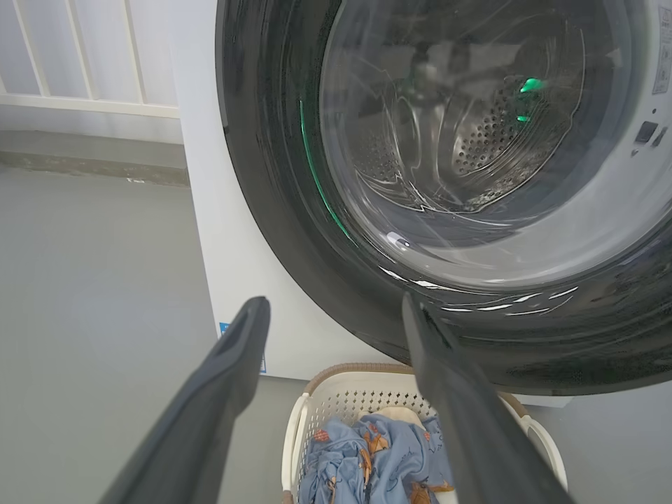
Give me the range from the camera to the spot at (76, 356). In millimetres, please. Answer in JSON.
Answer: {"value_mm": 588}
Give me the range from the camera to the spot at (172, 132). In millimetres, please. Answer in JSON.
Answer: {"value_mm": 1171}
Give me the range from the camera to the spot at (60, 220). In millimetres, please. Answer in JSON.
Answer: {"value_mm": 918}
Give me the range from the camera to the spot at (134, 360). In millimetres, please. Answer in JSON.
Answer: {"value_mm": 590}
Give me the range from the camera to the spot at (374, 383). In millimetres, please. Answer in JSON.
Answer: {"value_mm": 469}
